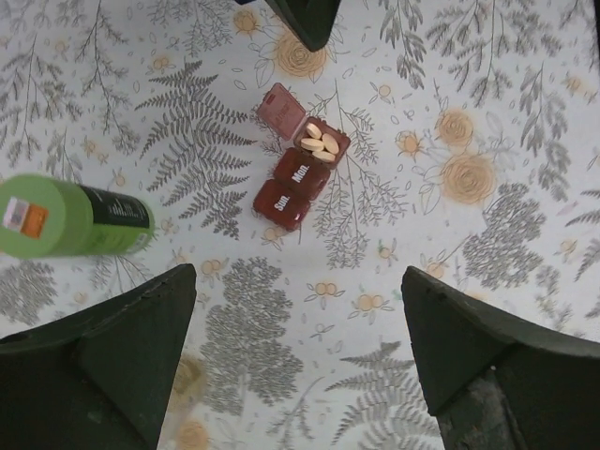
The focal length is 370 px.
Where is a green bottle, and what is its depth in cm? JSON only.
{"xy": [52, 217], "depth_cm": 20.6}
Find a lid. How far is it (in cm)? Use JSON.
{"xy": [279, 110], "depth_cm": 26.2}
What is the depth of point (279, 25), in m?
0.31
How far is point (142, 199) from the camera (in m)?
0.31
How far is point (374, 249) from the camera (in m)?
0.29
